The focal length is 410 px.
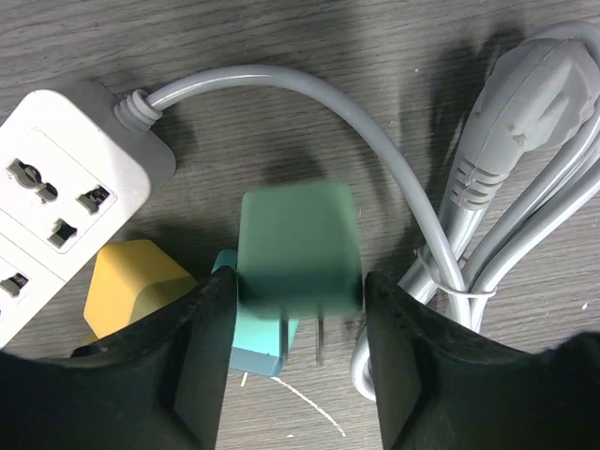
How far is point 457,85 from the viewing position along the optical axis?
0.518ft

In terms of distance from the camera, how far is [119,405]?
5.7cm

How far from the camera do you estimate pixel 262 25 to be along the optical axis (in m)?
0.149

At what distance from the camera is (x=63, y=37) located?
149mm

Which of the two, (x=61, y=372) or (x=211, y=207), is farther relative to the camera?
(x=211, y=207)

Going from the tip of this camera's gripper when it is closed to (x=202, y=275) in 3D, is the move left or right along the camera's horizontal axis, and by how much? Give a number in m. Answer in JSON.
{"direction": "left", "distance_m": 0.044}

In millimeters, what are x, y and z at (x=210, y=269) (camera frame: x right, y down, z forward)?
(-41, 20, 186)

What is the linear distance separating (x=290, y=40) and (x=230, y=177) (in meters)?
0.058

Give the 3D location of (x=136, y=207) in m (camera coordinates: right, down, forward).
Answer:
(-0.057, -0.006, 0.142)

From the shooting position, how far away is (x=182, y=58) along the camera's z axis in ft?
0.500

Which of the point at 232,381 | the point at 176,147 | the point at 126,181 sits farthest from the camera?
the point at 232,381

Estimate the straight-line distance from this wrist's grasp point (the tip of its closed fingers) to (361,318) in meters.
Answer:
0.062

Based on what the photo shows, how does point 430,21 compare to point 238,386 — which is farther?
point 238,386

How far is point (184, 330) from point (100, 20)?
0.404 ft

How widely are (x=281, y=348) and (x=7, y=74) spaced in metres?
0.149

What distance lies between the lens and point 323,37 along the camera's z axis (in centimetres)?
15.1

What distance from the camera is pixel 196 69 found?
0.505 ft

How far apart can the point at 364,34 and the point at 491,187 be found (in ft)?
0.239

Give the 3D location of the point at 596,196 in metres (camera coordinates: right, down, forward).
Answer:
(0.132, -0.013, 0.177)

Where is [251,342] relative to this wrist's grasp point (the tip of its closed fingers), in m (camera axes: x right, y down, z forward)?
(-0.019, 0.029, 0.015)

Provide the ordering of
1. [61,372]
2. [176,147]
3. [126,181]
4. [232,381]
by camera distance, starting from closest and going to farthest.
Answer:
[61,372]
[126,181]
[176,147]
[232,381]

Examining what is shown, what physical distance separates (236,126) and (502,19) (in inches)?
4.28

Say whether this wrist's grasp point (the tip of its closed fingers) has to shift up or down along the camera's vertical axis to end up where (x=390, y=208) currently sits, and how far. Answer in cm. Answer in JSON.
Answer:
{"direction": "up", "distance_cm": 2.6}

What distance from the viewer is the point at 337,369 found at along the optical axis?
21.0 centimetres

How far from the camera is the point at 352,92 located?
0.158 m

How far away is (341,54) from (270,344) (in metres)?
0.117
